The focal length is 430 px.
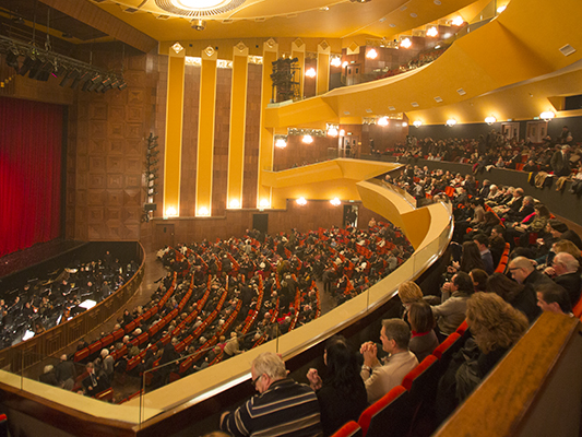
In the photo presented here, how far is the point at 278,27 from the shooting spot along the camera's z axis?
1560 centimetres

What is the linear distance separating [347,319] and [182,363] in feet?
3.72

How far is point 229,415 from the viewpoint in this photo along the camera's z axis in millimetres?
1863

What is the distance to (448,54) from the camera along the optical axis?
8.34 meters

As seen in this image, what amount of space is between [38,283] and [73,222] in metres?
3.38

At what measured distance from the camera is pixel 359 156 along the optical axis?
1583 centimetres

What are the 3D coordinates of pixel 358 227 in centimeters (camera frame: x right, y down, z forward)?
(291, 40, 1823)

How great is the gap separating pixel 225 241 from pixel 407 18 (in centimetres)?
1029

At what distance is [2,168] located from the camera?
1114 cm

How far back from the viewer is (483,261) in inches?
169

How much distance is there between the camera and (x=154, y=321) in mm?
8480

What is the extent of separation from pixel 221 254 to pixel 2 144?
6.29 meters

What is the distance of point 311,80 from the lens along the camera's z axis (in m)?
17.5

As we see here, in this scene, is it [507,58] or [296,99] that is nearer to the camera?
[507,58]

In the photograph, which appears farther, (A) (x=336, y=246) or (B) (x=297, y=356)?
(A) (x=336, y=246)

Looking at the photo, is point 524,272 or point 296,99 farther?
point 296,99

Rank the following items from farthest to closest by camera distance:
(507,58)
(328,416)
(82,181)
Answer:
(82,181) → (507,58) → (328,416)

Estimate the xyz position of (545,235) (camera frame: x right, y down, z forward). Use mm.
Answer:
(2960, 197, 4803)

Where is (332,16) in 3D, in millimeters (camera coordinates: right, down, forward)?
(1399, -6711, 14271)

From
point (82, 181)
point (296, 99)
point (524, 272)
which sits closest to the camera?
point (524, 272)

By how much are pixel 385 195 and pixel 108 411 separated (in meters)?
9.95

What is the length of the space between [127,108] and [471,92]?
10045 mm

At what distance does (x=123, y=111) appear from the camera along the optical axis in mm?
13647
